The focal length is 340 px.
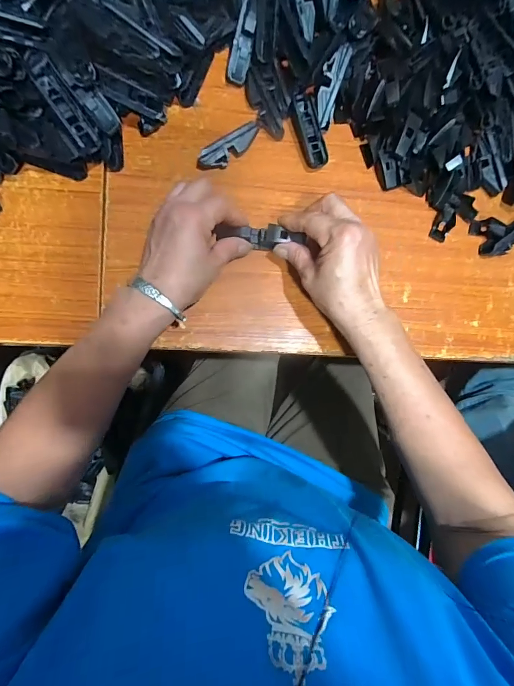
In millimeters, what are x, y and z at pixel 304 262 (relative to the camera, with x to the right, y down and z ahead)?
(47, -77, 341)

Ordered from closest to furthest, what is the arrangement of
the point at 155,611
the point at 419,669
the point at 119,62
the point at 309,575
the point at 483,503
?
1. the point at 419,669
2. the point at 155,611
3. the point at 309,575
4. the point at 483,503
5. the point at 119,62

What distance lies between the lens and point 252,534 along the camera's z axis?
25.5 centimetres

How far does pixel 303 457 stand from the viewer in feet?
1.493

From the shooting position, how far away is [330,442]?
0.491 metres

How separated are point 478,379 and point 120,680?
1.899ft

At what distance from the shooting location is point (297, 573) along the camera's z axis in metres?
0.229

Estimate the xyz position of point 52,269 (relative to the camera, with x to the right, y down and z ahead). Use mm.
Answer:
(-209, -73, 362)

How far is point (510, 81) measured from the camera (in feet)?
1.351

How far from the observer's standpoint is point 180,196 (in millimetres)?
326

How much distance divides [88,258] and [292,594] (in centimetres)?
35.7

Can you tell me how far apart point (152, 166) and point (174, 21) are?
121mm

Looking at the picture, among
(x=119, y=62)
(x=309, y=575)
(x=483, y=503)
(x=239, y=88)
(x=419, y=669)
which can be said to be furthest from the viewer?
(x=239, y=88)

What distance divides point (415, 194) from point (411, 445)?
29.0 centimetres

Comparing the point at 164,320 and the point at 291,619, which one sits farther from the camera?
the point at 164,320

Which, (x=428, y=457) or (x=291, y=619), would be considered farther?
(x=428, y=457)

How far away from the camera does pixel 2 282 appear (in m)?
0.358

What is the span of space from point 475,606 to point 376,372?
186mm

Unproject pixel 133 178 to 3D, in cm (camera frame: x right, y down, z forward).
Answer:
(-13.0, -17.2, 37.9)

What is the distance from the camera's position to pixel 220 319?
37.4 centimetres

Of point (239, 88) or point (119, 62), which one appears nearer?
point (119, 62)

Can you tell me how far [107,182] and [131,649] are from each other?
15.66 inches

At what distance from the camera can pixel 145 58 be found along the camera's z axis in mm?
325
